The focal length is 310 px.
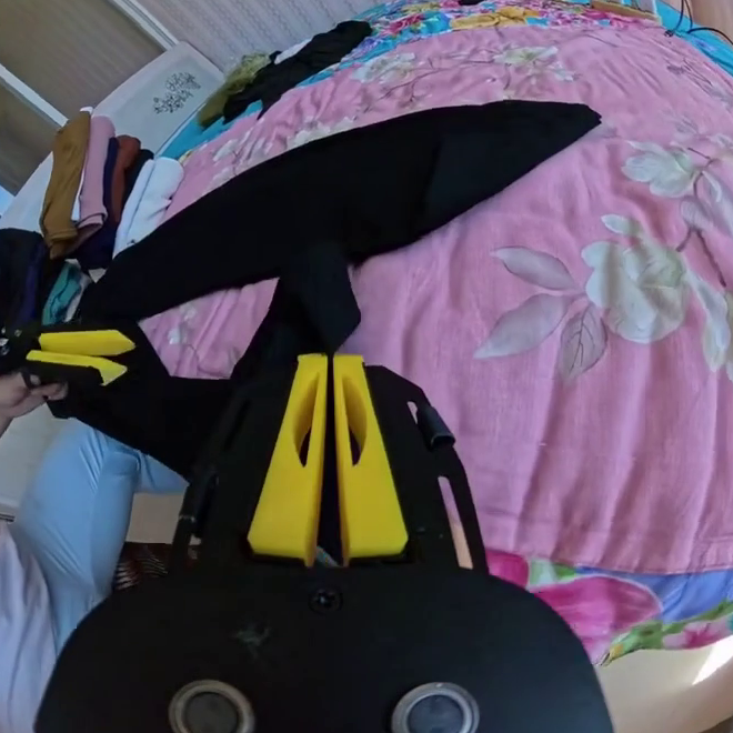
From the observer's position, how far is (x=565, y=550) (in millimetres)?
106

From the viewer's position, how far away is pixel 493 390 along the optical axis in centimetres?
13.8

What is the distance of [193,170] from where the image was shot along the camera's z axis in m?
0.50

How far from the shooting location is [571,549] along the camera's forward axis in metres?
0.10

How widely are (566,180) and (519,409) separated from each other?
14.9 cm

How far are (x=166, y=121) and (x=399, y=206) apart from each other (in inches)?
56.44

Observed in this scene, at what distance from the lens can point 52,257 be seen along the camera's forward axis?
1.288 ft

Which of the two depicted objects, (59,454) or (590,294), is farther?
(59,454)

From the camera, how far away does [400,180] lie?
8.32 inches

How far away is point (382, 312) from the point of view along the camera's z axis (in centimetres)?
17.6

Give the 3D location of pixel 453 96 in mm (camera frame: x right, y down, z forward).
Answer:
(98, -268, 237)

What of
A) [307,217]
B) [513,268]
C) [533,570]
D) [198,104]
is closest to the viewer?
[533,570]

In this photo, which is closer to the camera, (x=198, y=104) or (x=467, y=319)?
(x=467, y=319)

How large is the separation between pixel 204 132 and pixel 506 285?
1.07 metres

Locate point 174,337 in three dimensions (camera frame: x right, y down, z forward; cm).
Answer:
(-19.4, -2.9, 27.6)

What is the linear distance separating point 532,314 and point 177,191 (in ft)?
2.20

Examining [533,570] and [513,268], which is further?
[513,268]

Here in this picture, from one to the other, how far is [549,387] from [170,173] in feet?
2.35

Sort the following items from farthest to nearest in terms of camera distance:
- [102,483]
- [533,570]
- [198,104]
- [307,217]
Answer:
[198,104] → [102,483] → [307,217] → [533,570]

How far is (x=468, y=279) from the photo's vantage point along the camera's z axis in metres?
0.16

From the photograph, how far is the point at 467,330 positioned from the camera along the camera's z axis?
0.497ft

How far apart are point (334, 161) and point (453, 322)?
0.22m

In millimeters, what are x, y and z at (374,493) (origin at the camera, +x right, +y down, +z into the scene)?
(2, 29, 69)
